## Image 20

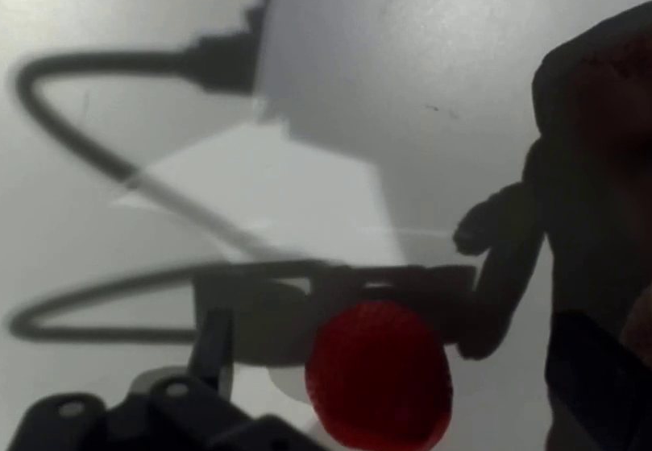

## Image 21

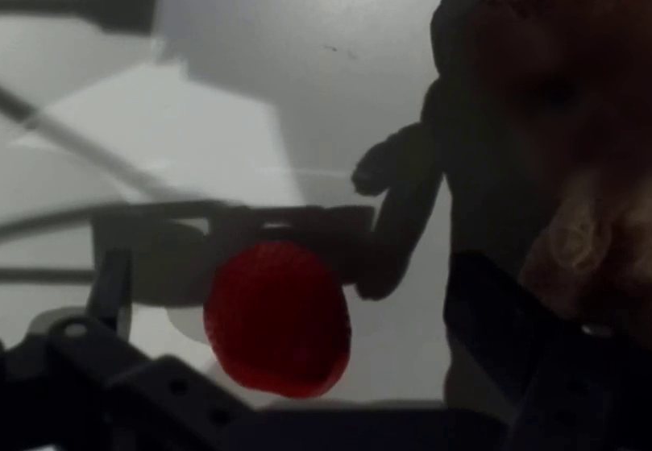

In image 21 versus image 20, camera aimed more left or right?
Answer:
Right.
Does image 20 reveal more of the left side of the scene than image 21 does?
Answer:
Yes.
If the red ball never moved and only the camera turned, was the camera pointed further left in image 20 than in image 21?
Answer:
Yes.
